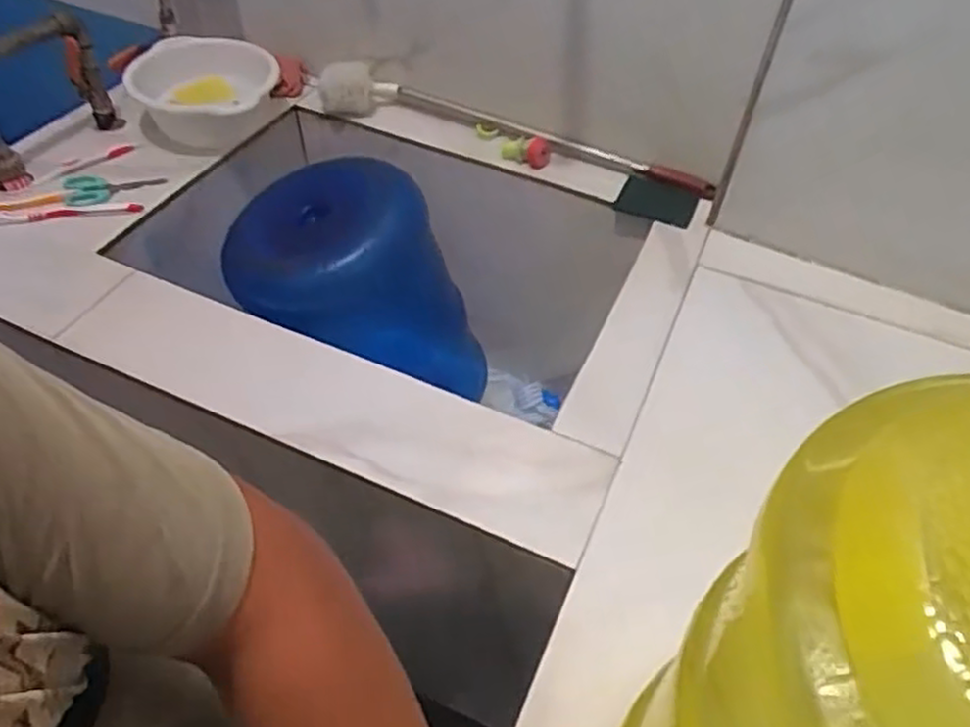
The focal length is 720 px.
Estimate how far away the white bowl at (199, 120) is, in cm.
104.6
